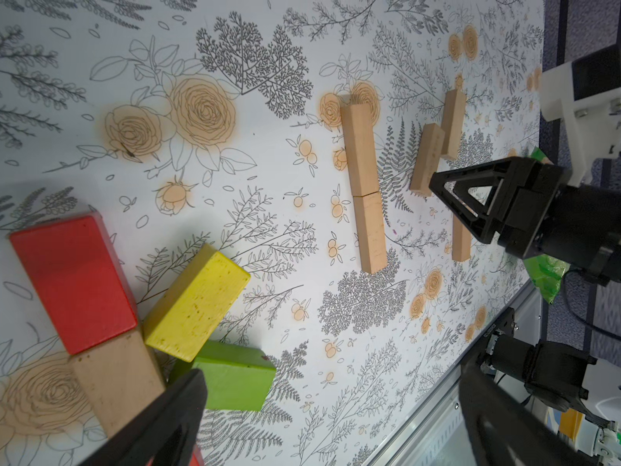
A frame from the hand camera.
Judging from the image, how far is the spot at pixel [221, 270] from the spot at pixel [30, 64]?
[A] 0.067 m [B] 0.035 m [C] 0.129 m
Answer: C
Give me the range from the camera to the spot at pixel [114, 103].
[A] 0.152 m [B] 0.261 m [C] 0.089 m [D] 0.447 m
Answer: A
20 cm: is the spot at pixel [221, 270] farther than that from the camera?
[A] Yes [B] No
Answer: B
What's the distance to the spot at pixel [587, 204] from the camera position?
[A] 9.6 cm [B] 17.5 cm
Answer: B
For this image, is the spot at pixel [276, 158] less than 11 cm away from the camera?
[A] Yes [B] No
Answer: B
